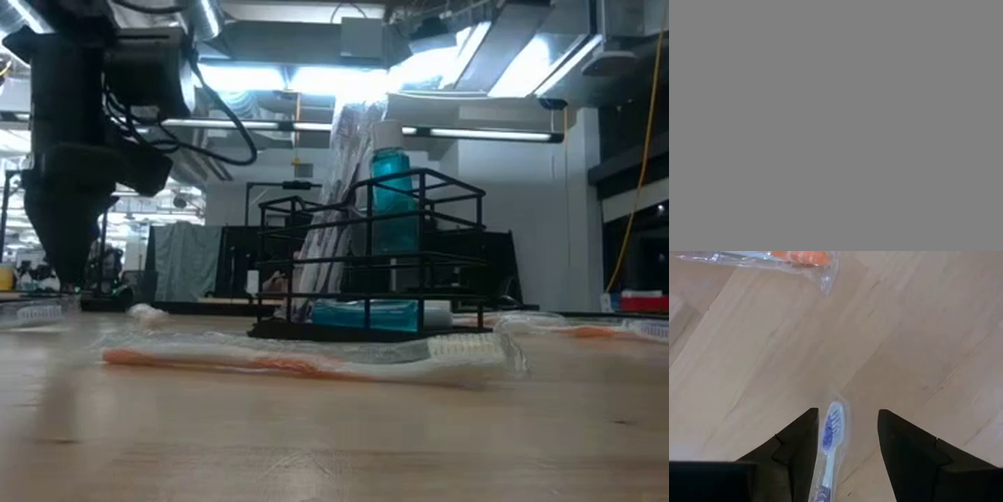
Query: Which is farther away in this picture, the spot at pixel (795, 478) or the wrapped brush located at (831, 439)?
Result: The wrapped brush located at (831, 439) is the farther one.
Query: Which is farther away in this picture, the spot at pixel (876, 427) or the spot at pixel (768, 455)?
Result: The spot at pixel (876, 427) is the farther one.
Query: Taking 30 centimetres as the threshold, is the spot at pixel (679, 322) beyond it from the camera?
Result: Nope.
Query: distance camera the spot at pixel (972, 368)
I need it in centimetres.
Result: About 15.2 centimetres.
Query: how about the spot at pixel (705, 314), is it farther than 7 centimetres from the camera
Result: Yep.
Query: The spot at pixel (672, 359): more than 10 centimetres from the lens or not?
Result: Yep.
